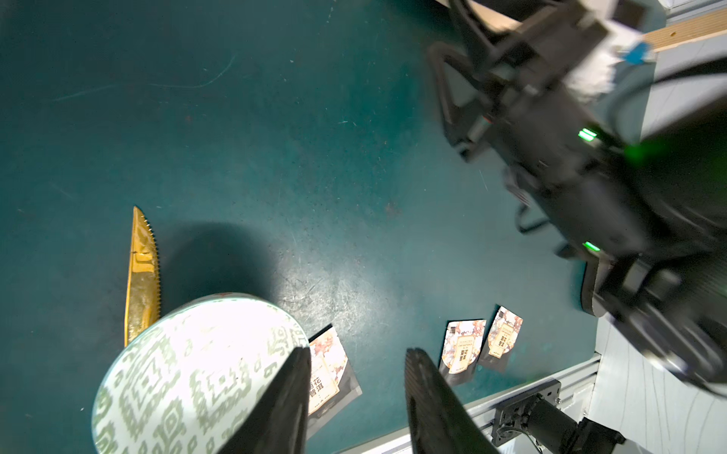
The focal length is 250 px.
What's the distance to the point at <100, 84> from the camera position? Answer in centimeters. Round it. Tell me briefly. Looking through the camera, the point at <100, 84> is about 15 centimeters away.
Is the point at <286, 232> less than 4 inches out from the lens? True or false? False.
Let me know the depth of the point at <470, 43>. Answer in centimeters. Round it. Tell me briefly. The point at <470, 43> lies at roughly 17 centimeters from the camera.
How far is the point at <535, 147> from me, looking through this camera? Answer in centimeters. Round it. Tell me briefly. The estimated depth of the point at <535, 147> from the camera is 16 centimeters.
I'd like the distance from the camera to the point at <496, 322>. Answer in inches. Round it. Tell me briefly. The point at <496, 322> lies at roughly 15 inches from the camera.
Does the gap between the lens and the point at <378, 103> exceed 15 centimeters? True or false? True.
